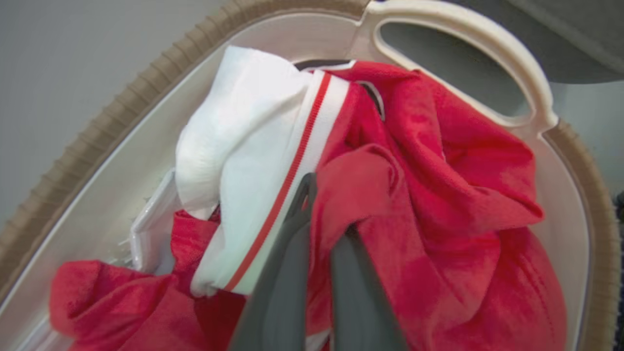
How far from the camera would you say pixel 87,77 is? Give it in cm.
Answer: 25.1
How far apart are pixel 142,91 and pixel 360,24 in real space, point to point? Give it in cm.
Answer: 12.5
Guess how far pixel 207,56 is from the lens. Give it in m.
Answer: 0.131
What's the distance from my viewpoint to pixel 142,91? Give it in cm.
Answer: 11.4
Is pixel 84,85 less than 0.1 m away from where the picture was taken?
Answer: no
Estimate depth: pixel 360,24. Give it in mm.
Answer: 137
